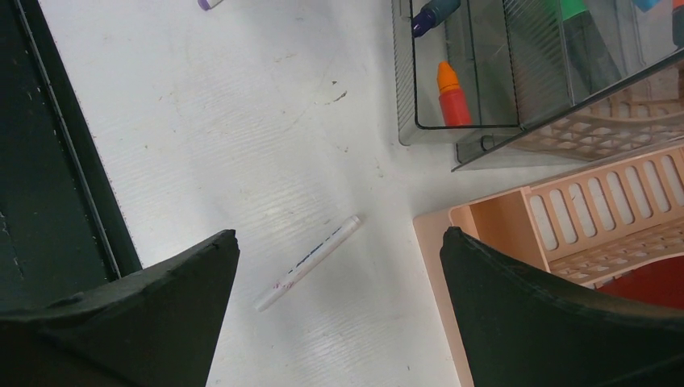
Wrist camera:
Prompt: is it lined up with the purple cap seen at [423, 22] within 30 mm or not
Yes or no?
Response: No

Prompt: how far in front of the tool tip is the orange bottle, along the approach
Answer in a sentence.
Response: Along where the gripper points, the separation between its tips and the orange bottle is 163 mm.

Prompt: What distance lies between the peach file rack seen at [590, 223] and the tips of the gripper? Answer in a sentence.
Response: The straight-line distance between the gripper tips and the peach file rack seen at [590, 223] is 337 mm.

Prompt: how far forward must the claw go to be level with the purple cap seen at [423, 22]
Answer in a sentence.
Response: For the fingertips to be even with the purple cap seen at [423, 22], the arm must advance 218 mm.

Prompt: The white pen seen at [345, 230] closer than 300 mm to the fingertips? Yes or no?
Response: Yes

